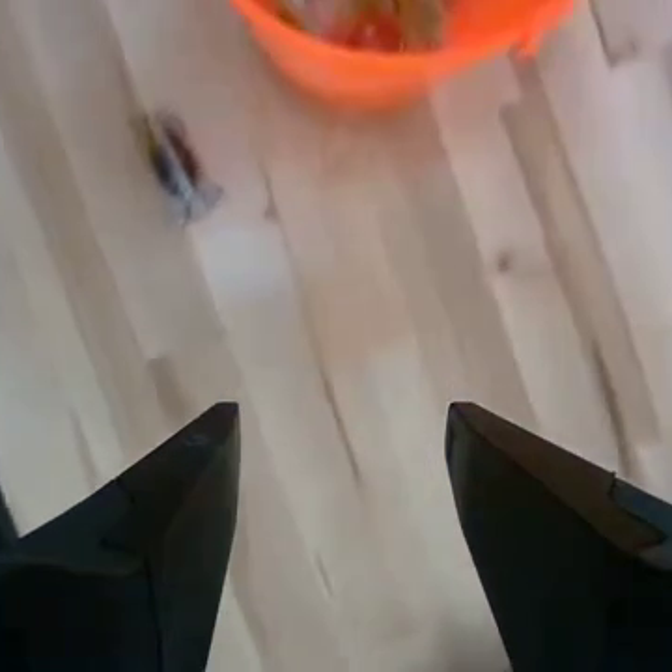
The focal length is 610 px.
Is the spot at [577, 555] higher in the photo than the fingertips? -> no
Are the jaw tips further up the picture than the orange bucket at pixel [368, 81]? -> no
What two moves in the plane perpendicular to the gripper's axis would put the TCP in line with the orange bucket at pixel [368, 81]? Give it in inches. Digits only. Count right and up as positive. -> (+0.4, +2.5)
